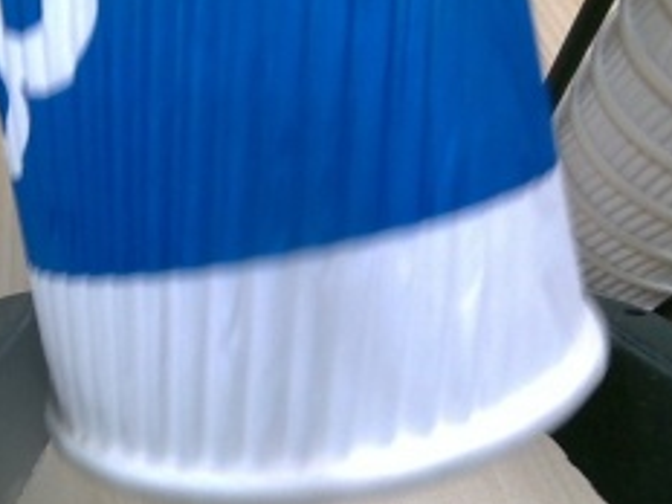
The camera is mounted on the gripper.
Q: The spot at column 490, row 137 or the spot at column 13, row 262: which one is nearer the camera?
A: The spot at column 490, row 137.
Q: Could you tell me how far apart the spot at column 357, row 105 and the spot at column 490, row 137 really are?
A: 0.5 inches.
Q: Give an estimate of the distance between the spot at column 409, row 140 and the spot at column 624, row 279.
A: 6.8 inches.
